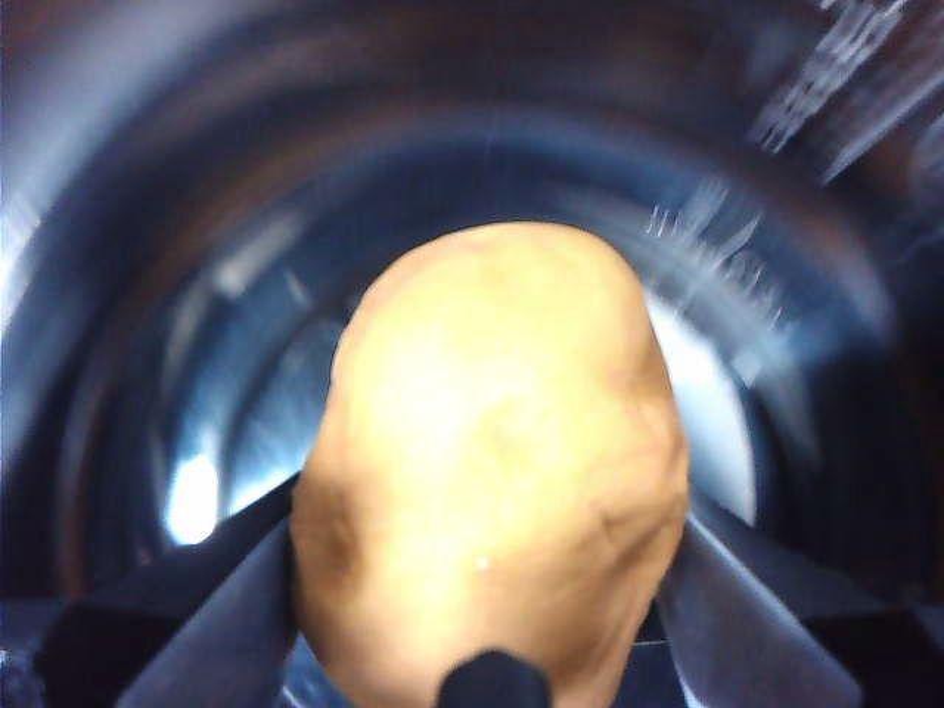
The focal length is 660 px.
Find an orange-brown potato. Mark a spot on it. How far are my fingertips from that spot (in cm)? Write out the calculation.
Where the fingertips would meet: pixel (483, 480), depth ~ 13.4 cm
Orange-brown potato: pixel (493, 443), depth ~ 8.9 cm
Forward = object depth - fingertip depth = 8.9 - 13.4 = -4.5 cm
Right of the fingertips ~ 0.1 cm
Down from the fingertips ~ -1.4 cm
Distance = sqrt(forward**2 + right**2 + down**2) = sqrt((-4.5)**2 + 0.1**2 + (-1.4)**2) = 4.7 cm
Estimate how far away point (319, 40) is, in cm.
13.4
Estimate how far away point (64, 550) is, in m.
0.149
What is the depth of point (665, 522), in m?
0.098
